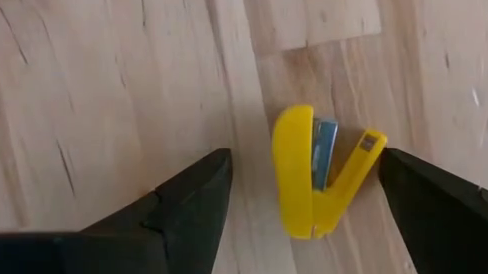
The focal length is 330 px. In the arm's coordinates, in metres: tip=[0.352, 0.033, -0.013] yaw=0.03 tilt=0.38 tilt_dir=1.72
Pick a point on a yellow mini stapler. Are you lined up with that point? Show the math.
Yellow mini stapler: pixel (313, 203)
Going straight down, the gripper lands at: (310, 159)
Gap right in the image: about 0.001 m
Gap up in the image: about -0.011 m
Image right, in the arm's axes = (cos(yaw), sin(yaw)) = (cos(0.03), sin(0.03)) = (1.000, 0.030)
Image up, in the arm's axes = (-sin(yaw), cos(yaw)) = (-0.030, 1.000)
Move = gap right * image right + gap up * image up = 0.001 * (1.000, 0.030) + (-0.011) * (-0.030, 1.000) = (0.001, -0.011) m
Goal = tip + move = (0.352, 0.033) + (0.001, -0.011) = (0.353, 0.022) m
Distance to move = sqrt(0.001^2 + (-0.011)^2) = 0.011 m
Lined up (within 0.02 m)? 0.011 < 0.02, so yes
